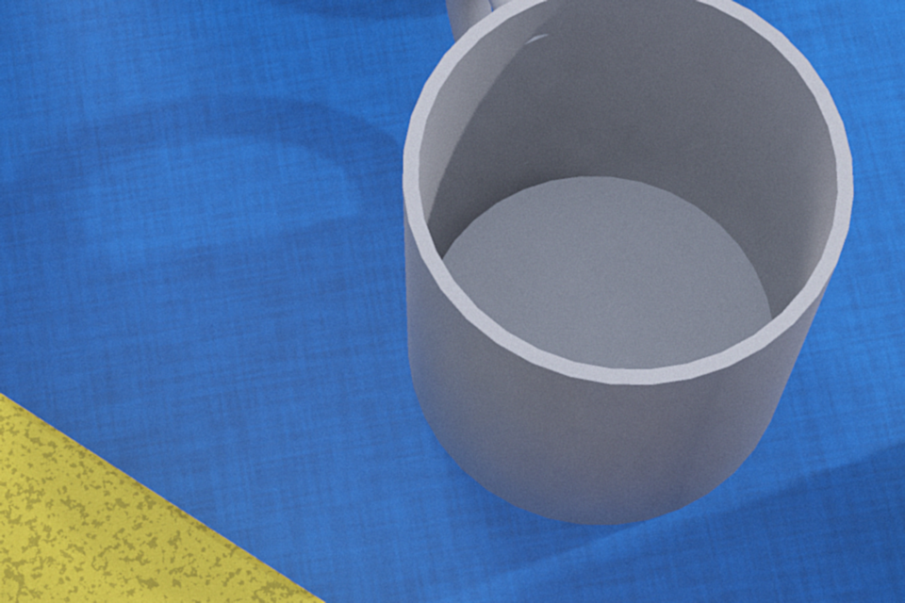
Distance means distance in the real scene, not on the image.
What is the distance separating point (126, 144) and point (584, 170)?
0.360 ft

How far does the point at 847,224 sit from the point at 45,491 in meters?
0.174

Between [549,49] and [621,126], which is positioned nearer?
[549,49]

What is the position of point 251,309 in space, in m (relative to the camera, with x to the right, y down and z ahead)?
(-0.047, 0.002, 0.548)

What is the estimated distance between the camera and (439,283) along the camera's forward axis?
44.8cm

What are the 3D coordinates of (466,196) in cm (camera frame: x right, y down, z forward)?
(0.3, -2.4, 53.3)

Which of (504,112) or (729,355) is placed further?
(504,112)

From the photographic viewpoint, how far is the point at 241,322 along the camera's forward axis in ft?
1.793

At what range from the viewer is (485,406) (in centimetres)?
48.2

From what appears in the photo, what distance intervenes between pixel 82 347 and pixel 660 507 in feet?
0.454

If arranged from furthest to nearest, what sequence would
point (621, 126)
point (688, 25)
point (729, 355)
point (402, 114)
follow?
point (402, 114) → point (621, 126) → point (688, 25) → point (729, 355)

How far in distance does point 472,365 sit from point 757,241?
0.329ft

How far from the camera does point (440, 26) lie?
57.5cm

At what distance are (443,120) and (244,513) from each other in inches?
4.28

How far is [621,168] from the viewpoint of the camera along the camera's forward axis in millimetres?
551

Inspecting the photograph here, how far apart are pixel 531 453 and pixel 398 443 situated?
0.173ft

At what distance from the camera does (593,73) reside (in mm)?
506

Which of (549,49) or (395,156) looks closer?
(549,49)

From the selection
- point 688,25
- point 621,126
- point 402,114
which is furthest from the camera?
point 402,114

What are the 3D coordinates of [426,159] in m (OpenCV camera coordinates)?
(-0.005, -0.029, 0.477)

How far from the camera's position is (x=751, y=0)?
0.578m

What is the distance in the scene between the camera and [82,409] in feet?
1.767

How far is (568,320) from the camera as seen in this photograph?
0.543 metres
